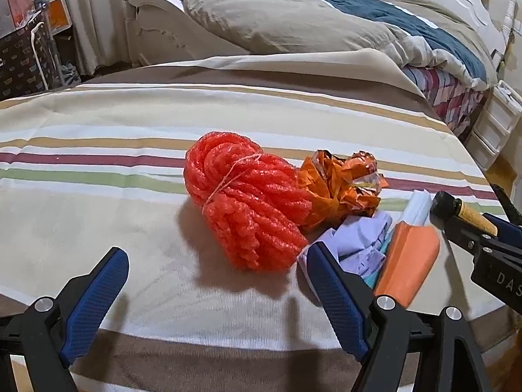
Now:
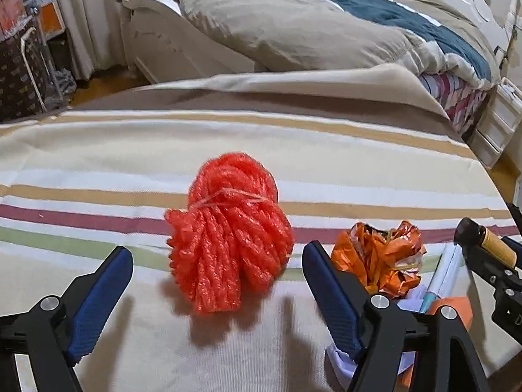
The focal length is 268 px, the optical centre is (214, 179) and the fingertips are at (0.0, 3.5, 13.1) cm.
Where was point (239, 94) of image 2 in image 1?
[230, 71]
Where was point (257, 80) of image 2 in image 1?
[247, 60]
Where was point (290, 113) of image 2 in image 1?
[275, 87]
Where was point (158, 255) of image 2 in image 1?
[158, 181]
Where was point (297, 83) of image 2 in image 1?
[281, 62]
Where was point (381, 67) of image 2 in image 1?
[358, 51]
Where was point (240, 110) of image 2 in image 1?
[232, 84]
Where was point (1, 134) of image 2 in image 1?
[19, 103]
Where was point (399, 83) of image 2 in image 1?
[374, 64]
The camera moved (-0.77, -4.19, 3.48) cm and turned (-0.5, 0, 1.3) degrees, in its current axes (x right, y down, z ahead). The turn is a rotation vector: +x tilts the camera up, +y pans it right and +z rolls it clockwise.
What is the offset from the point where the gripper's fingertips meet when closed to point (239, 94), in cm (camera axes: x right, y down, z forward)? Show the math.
Same point in image 1: (230, 71)
Lens distortion: too large to triangulate
Depth by eye ≈ 24.6 cm
Right of the camera ≈ 2.4 cm
Down from the camera ≈ -8.0 cm
From the fingertips = (right, down, depth) - fingertips = (2.4, -8.0, 24.6) - (0.0, 3.5, 13.1) = (2.4, -11.5, 11.5) cm
Between the fingers? no
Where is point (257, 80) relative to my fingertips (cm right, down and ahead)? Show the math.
Same point in image 1: (247, 60)
Lens distortion: too large to triangulate
Depth by eye ≈ 24.3 cm
Right of the camera ≈ 4.2 cm
Down from the camera ≈ -9.5 cm
From the fingertips = (right, down, depth) - fingertips = (4.2, -9.5, 24.3) - (0.0, 3.5, 13.1) = (4.2, -13.0, 11.2) cm
Between the fingers? no
